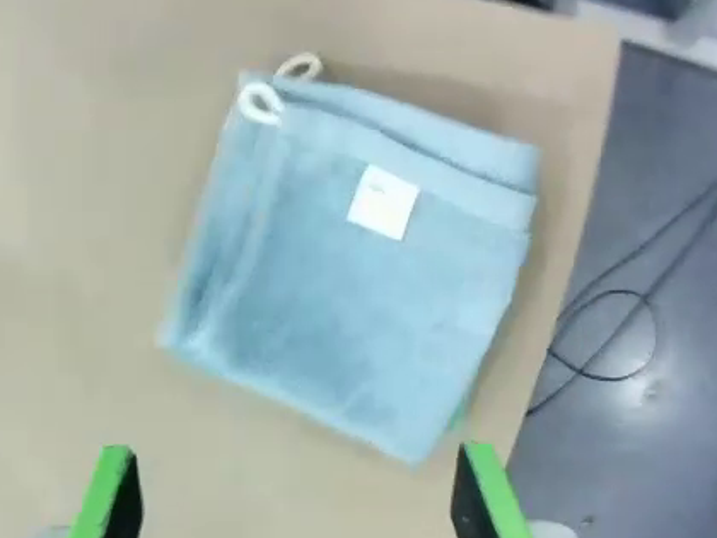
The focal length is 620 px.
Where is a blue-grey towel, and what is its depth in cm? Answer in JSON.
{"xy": [359, 327], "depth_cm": 35.4}
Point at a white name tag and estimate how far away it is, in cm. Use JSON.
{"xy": [381, 207], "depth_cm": 33.4}
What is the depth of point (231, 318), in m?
0.36
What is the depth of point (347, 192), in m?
0.34
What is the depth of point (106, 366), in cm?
48.2
